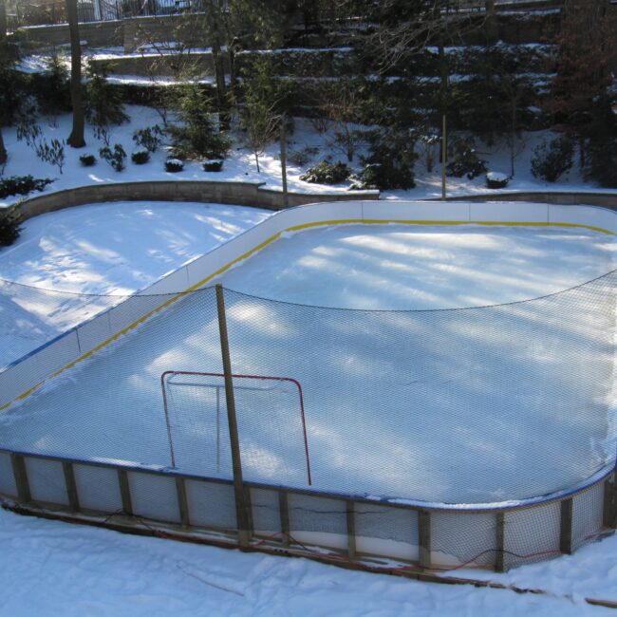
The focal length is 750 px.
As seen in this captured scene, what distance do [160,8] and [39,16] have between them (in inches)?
185

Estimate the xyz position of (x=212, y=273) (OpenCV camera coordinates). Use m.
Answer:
(-1.52, -0.55, 11.84)

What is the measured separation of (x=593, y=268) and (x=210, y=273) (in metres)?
5.85

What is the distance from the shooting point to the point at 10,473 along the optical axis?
6.27 m

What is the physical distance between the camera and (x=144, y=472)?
5797 millimetres

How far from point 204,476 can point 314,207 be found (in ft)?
32.6

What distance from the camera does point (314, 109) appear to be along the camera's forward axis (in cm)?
2183

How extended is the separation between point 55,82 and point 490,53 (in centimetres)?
1244

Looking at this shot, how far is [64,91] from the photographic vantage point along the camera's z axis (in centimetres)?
2203

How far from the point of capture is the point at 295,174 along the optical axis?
19.5 meters

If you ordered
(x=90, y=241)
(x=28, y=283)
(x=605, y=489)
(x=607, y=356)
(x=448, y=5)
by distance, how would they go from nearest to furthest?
(x=605, y=489) → (x=607, y=356) → (x=28, y=283) → (x=90, y=241) → (x=448, y=5)

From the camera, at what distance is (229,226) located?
1578 centimetres

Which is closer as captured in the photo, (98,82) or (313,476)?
(313,476)

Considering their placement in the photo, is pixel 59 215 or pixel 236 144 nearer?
pixel 59 215

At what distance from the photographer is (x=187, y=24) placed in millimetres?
22609

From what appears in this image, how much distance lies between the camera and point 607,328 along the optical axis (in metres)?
8.43

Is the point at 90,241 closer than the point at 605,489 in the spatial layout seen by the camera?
No

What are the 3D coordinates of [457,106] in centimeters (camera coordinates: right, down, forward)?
(402, -546, 2031)

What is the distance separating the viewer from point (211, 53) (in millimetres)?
23344

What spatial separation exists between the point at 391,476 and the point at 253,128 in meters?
15.4

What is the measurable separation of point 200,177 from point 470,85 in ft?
25.5

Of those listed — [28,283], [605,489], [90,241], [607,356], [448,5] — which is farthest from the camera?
[448,5]

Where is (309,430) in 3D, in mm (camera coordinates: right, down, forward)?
(12, 1066, 6555)
